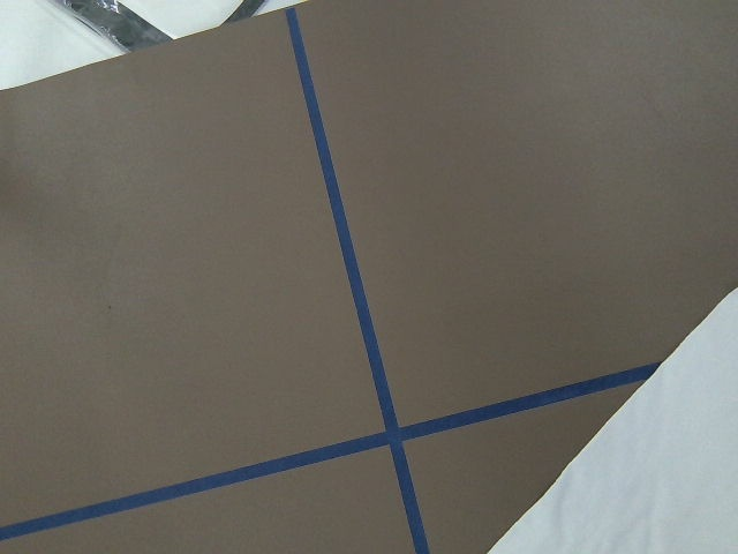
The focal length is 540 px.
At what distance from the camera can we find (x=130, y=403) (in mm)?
442

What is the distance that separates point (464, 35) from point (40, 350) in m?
0.46

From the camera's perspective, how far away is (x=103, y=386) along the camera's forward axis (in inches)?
17.61

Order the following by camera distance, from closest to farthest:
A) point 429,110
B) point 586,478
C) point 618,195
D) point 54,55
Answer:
point 586,478 → point 618,195 → point 429,110 → point 54,55

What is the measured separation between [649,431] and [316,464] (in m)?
0.25

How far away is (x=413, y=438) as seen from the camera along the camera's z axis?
41.4cm

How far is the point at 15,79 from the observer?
2.064 ft

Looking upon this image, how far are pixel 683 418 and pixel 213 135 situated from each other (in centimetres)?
45.0

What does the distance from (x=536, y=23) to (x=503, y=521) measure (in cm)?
41.8

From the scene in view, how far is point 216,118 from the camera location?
49.0cm

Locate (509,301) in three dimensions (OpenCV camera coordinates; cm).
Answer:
(11.2, 1.7, 42.9)

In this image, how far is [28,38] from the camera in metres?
0.64

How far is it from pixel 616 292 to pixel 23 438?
19.62 inches

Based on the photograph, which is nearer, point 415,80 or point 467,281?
point 467,281

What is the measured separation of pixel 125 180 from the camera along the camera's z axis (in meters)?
0.49

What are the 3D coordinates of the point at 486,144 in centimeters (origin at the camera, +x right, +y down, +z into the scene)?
(10.0, -11.6, 45.9)

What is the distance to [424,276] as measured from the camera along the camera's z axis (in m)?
0.44

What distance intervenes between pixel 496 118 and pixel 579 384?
0.761 feet

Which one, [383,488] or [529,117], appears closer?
[383,488]

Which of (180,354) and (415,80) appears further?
(415,80)

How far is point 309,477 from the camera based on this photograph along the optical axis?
41.6 cm

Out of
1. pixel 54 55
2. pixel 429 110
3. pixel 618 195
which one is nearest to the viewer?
pixel 618 195

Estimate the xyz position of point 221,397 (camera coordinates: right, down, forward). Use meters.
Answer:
(-0.120, 0.095, 0.436)
